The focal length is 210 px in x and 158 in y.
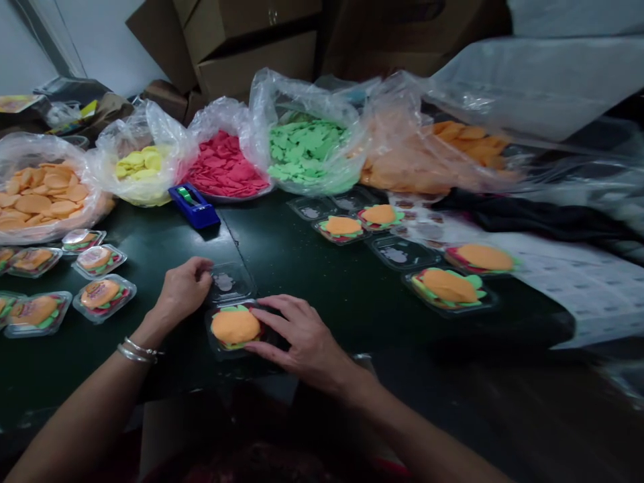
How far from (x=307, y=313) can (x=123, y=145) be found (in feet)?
2.49

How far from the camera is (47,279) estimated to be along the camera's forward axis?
0.906 ft

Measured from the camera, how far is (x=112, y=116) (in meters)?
0.59

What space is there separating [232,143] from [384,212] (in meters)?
0.48

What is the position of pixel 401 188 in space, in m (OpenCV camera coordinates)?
(0.165, -0.165, 0.633)

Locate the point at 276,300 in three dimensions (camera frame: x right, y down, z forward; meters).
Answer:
(-0.054, 0.106, 0.290)

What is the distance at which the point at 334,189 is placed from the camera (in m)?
0.55

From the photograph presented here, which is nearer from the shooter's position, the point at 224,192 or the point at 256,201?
the point at 224,192

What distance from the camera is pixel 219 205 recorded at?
481mm

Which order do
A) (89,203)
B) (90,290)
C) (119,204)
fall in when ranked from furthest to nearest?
(119,204) > (89,203) > (90,290)

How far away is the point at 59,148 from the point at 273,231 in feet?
1.96

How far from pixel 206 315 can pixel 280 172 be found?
44.2 cm

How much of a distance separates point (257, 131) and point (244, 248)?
1.244 feet

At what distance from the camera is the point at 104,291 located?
0.22 metres

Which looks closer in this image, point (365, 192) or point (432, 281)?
point (432, 281)

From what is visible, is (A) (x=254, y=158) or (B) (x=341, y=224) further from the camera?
(A) (x=254, y=158)

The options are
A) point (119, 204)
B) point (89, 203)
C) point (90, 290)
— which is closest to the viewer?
point (90, 290)

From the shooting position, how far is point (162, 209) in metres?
0.46

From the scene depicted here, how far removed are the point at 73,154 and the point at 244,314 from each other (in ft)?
2.06

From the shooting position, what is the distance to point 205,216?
39.2 cm

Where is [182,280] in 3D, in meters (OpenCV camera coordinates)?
(-0.170, 0.070, 0.236)

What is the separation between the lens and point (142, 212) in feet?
1.43

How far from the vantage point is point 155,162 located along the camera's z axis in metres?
0.48
